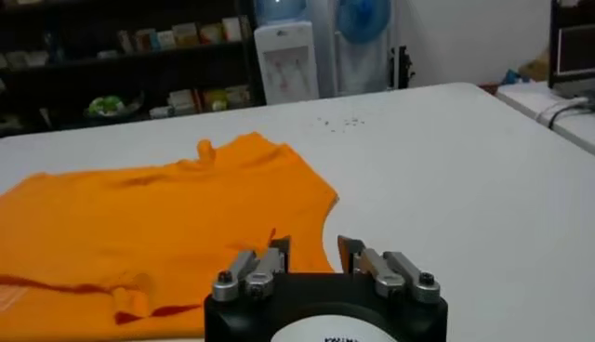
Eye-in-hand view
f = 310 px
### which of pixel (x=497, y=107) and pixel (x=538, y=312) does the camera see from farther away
pixel (x=497, y=107)

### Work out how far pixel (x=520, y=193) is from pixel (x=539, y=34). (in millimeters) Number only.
2084

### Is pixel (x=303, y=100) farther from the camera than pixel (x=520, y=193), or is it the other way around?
pixel (x=303, y=100)

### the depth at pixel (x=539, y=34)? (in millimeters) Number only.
1828

